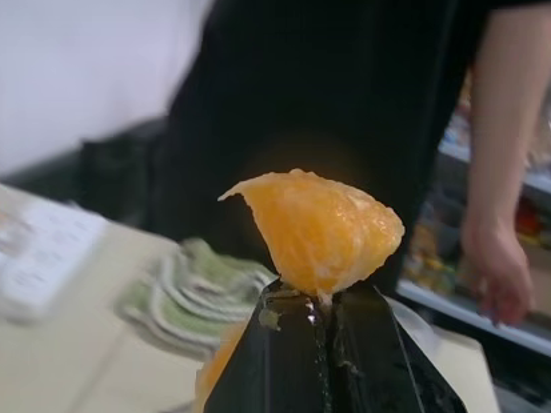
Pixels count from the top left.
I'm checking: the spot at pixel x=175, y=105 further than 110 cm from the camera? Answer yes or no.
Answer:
No
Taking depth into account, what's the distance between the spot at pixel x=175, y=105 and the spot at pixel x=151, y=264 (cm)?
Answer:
25.0 cm
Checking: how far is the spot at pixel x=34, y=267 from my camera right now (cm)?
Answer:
50.2 cm
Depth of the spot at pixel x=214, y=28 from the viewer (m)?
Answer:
0.655 m
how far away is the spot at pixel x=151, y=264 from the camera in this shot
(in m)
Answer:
0.598 m
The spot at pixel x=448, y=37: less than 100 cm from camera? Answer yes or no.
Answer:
Yes
